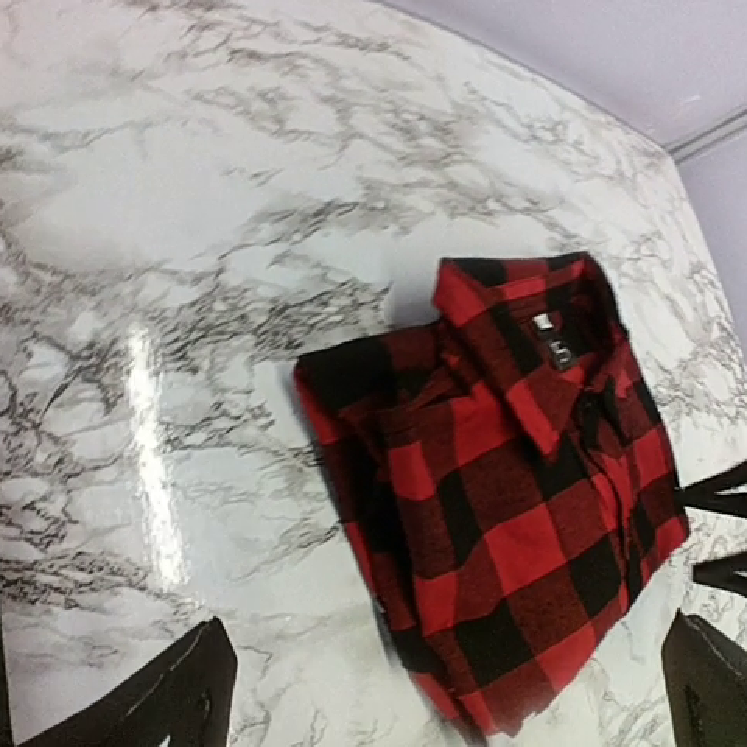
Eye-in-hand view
With respect to the gripper tips, the lateral displacement of the red shirt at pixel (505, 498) is 1 inch to the right.
The gripper's remaining advance to be level with the red shirt is 6 inches.
